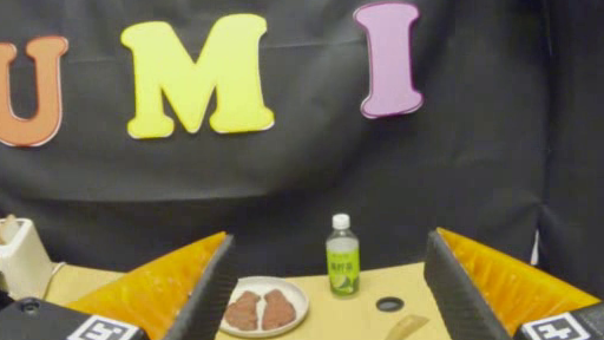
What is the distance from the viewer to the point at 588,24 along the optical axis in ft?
2.213

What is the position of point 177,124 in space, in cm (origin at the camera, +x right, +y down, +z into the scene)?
(-30.0, -11.4, 87.8)

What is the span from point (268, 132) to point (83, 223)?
58.0cm

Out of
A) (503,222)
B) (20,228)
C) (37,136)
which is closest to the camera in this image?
(20,228)

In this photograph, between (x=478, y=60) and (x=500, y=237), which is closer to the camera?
(x=478, y=60)

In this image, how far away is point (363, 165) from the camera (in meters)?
0.949

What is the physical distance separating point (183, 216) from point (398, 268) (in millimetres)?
532

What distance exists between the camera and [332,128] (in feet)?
2.966

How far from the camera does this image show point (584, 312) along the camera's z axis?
71 mm

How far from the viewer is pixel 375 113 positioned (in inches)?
35.89

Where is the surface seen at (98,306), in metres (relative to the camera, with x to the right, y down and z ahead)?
(-0.058, 0.049, 0.093)

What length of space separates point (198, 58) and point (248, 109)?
18.2 cm

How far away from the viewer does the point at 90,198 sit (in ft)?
2.900

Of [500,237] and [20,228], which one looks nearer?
[20,228]

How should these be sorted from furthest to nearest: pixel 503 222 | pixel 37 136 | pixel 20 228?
1. pixel 503 222
2. pixel 37 136
3. pixel 20 228

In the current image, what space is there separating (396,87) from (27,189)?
1.032 meters

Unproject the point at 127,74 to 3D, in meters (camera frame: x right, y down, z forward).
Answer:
(-0.425, -0.239, 0.825)

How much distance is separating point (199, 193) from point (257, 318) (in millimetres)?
387

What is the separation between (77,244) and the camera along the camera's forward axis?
90.9 cm

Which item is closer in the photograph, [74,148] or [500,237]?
[74,148]

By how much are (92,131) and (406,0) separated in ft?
2.880

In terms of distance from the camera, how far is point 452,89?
0.910 meters

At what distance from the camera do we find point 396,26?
2.803 feet
